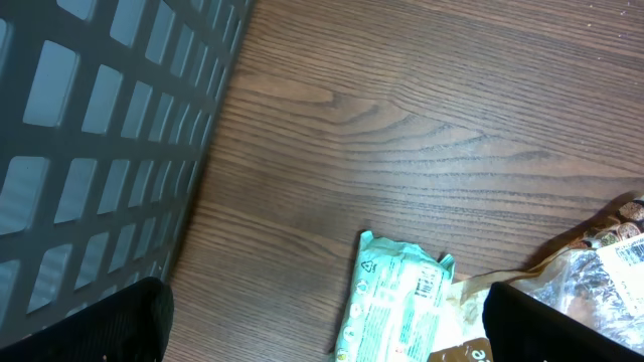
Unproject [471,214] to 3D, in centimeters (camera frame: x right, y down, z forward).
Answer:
(12.5, 2.8, 27.5)

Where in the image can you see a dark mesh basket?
(91, 151)

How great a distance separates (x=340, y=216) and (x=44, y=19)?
0.740ft

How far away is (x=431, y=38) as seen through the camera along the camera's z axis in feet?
0.90

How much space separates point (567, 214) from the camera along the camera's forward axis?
270mm

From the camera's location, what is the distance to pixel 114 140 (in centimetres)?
14.4

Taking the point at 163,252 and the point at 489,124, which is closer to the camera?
the point at 163,252

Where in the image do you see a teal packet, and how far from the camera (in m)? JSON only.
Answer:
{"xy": [396, 296], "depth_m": 0.257}

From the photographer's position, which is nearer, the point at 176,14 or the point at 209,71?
the point at 176,14

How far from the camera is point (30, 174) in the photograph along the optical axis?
105mm

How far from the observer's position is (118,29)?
0.12m

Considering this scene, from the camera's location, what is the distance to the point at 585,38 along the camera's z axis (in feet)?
0.87

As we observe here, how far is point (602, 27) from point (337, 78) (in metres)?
0.22

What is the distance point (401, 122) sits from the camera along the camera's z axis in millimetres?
277

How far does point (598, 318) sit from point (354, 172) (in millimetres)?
211

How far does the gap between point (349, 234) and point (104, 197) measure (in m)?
0.19

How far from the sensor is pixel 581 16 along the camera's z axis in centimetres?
26.5

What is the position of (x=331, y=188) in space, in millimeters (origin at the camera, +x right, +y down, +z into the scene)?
(7, 6, 283)

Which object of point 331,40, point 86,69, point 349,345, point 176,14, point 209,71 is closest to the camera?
point 86,69
